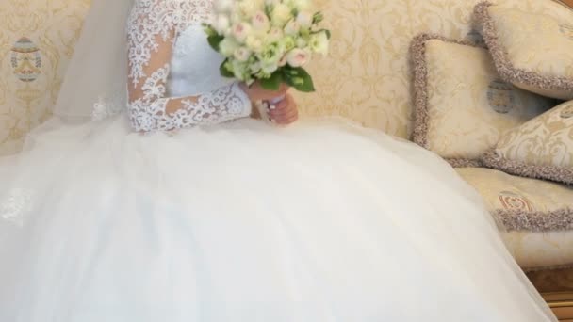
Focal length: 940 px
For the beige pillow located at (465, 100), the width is 0.4 meters.
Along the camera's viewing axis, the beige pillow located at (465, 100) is 2.9 meters out.
